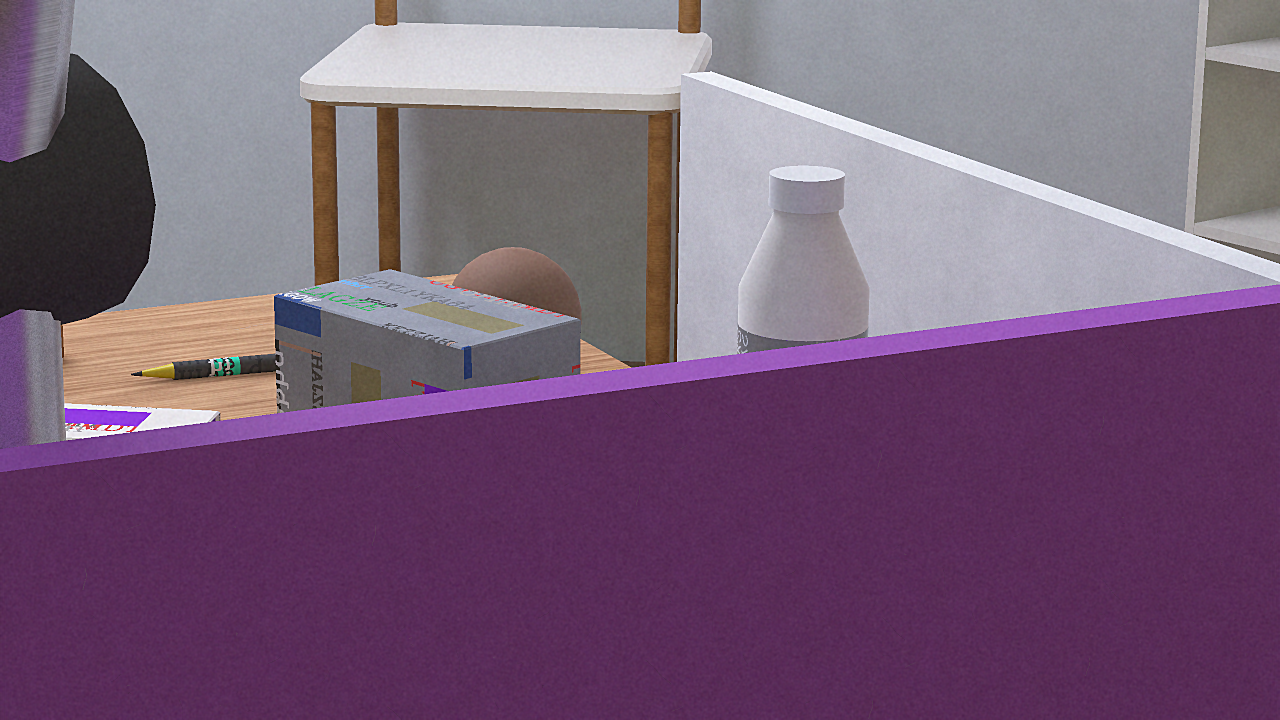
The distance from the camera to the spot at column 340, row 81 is 3.1 m.
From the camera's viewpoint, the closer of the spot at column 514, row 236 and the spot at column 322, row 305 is the spot at column 322, row 305.
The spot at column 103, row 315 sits 1.5 m from the camera.
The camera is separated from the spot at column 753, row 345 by 1.1 m.
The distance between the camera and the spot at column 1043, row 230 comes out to 1.3 m.
